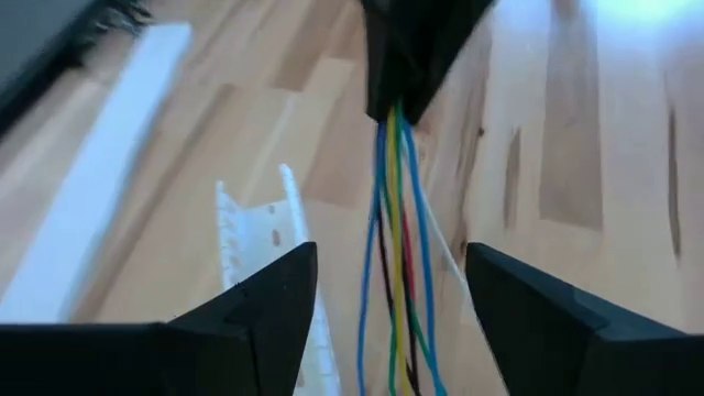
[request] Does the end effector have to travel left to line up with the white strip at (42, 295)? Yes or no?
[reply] Yes
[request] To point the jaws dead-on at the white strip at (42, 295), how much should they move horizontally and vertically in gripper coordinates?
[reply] 0.235 m to the left, 0.093 m down
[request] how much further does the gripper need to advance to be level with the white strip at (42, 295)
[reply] ~0.117 m
